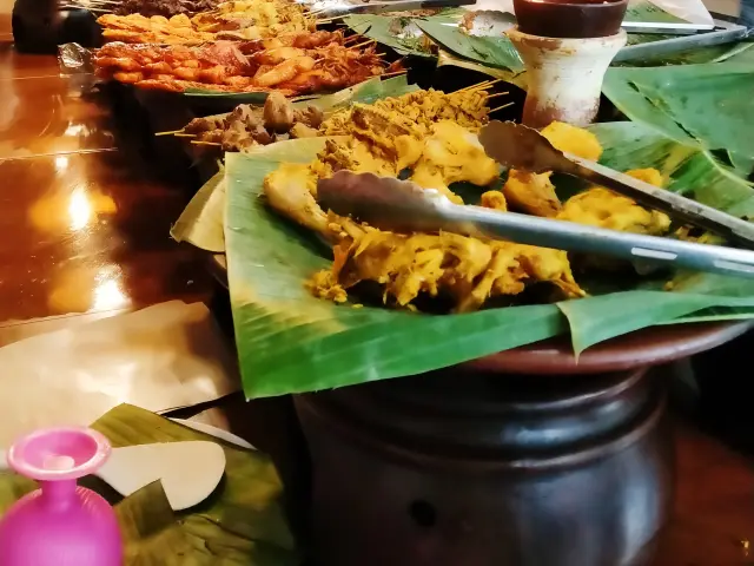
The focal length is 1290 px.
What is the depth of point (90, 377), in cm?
111.7
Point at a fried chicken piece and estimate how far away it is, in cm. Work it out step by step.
Position in the image: (440, 267)
Endpoints: (315, 274), (569, 271)
Size in pixels = sqrt((569 - 315)^2 + (274 - 271)^2) = 254 px
Physical size: about 16.2 cm
Distance from the camera = focal length * physical size / size in pixels = 1290 * 16.2 / 254 = 82.3 cm
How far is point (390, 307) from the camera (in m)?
0.827
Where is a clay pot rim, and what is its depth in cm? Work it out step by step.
Position in the image: (481, 461)
Endpoints: (297, 412), (643, 436)
Size in pixels = sqrt((643 - 297)^2 + (436 - 412)^2) = 347 px
Physical size: about 22.2 cm
Distance from the camera = focal length * physical size / size in pixels = 1290 * 22.2 / 347 = 82.5 cm
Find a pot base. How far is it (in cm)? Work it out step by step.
Position in the image: (564, 76)
Endpoints: (522, 119), (621, 30)
Size in pixels = sqrt((621 - 522)^2 + (119 - 30)^2) = 133 px
Physical size: about 11.5 cm
Distance from the camera = focal length * physical size / size in pixels = 1290 * 11.5 / 133 = 111.5 cm
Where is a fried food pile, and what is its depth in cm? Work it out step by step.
Position in the image: (437, 165)
Endpoints: (264, 186), (667, 229)
Size in pixels = sqrt((667 - 264)^2 + (229 - 186)^2) = 405 px
Physical size: about 28.8 cm
Distance from the camera = focal length * physical size / size in pixels = 1290 * 28.8 / 405 = 91.7 cm
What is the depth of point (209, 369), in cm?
113.0
